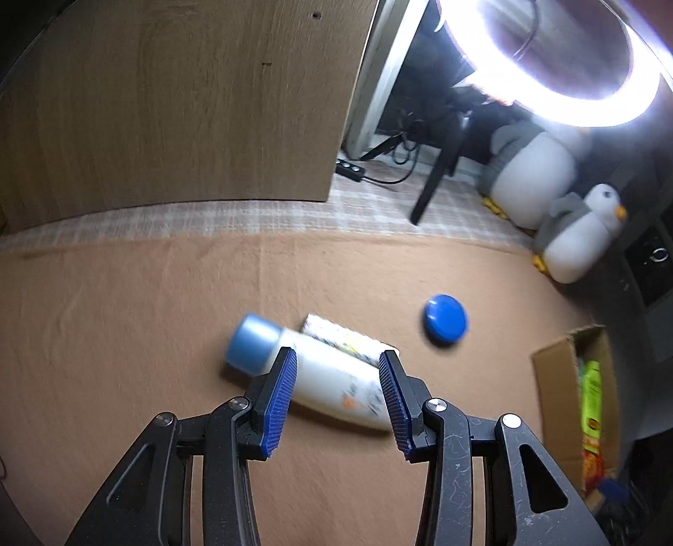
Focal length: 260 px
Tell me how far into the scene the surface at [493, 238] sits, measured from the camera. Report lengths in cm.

roughly 35.4 cm

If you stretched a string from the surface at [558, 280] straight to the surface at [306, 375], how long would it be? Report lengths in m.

roughly 0.454 m

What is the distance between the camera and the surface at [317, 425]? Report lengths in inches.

roughly 7.0 in

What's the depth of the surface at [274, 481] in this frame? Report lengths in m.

roughly 0.147 m

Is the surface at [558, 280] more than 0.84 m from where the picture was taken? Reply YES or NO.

NO

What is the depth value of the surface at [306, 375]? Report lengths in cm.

roughly 16.7 cm

